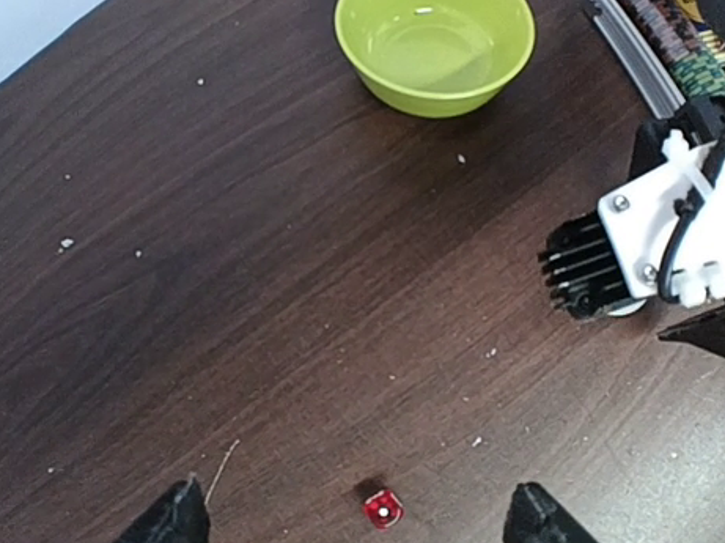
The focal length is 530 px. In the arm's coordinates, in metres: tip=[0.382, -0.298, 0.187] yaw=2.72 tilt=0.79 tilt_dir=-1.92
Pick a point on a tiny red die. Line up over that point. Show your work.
Tiny red die: at (379, 506)
Spot straight below the gripper: (378, 464)
Gap right in the image ≈ 0.001 m
Gap up in the image ≈ -0.022 m
Image right, in the arm's axes = (cos(yaw), sin(yaw)) = (cos(2.72), sin(2.72)) = (-0.912, 0.409)
Image up, in the arm's axes = (-sin(yaw), cos(yaw)) = (-0.409, -0.912)
Move = gap right × image right + gap up × image up = 0.001 × (-0.912, 0.409) + (-0.022) × (-0.409, -0.912) = (0.008, 0.020) m
Goal = tip + move = (0.382, -0.298) + (0.008, 0.020) = (0.390, -0.278) m
Distance to move = √(0.008² + 0.020²) = 0.022 m
Already lined up (within 0.02 m)? 0.022 ≥ 0.02, so no
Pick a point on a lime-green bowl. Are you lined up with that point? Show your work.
Lime-green bowl: at (434, 30)
Spot straight below the gripper: (378, 464)
Gap right in the image ≈ 0.040 m
Gap up in the image ≈ 0.258 m
Image right, in the arm's axes = (cos(yaw), sin(yaw)) = (cos(2.72), sin(2.72)) = (-0.912, 0.409)
Image up, in the arm's axes = (-sin(yaw), cos(yaw)) = (-0.409, -0.912)
Move = gap right × image right + gap up × image up = 0.040 × (-0.912, 0.409) + 0.258 × (-0.409, -0.912) = (-0.142, -0.219) m
Goal = tip + move = (0.382, -0.298) + (-0.142, -0.219) = (0.240, -0.517) m
Distance to move = √((-0.142)² + (-0.219)²) = 0.261 m
Lined up (within 0.02 m)? 0.261 ≥ 0.02, so no
